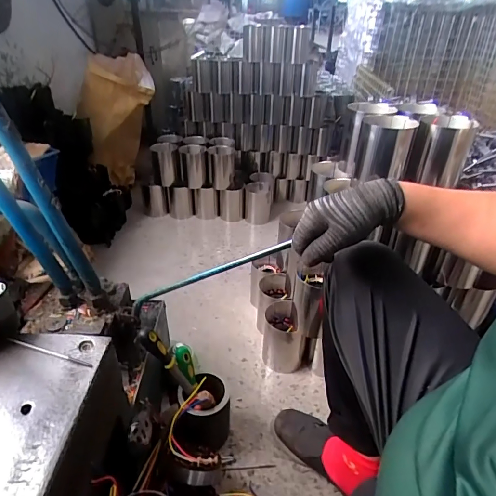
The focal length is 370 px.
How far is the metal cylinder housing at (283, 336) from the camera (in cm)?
105.1
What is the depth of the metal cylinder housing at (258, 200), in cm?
179.3
